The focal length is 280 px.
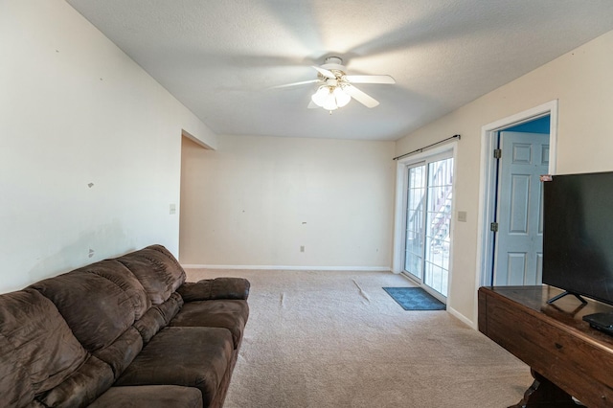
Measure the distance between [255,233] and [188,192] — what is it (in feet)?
4.61

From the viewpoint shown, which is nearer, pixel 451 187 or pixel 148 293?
pixel 148 293

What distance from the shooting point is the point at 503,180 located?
2828mm

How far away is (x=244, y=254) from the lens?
5.11 meters

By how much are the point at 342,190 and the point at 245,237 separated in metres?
2.00

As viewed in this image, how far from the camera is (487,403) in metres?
1.84

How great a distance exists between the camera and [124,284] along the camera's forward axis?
1.71 m

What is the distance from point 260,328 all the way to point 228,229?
2.57 meters

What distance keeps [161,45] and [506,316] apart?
2.93 meters

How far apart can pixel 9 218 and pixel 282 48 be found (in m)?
1.87

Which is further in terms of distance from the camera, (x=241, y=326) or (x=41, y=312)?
(x=241, y=326)

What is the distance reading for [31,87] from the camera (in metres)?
1.42

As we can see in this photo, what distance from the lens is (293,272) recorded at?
4.96 meters

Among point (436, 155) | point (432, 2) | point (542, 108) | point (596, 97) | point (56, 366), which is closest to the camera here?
point (56, 366)

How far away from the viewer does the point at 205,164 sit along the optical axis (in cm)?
501

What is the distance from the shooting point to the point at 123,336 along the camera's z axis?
1.51 m

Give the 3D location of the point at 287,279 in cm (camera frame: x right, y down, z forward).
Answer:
(-31, 123, 456)

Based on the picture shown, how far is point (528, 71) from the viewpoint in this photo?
2283 millimetres

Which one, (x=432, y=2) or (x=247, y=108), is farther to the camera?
(x=247, y=108)

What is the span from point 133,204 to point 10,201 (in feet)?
3.39

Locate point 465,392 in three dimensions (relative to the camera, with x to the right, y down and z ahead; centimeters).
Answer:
(112, 132, 195)

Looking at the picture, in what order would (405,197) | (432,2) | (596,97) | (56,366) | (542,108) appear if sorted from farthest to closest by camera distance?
(405,197)
(542,108)
(596,97)
(432,2)
(56,366)

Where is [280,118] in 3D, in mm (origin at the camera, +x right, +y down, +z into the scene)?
(-366, -1190, 3859)
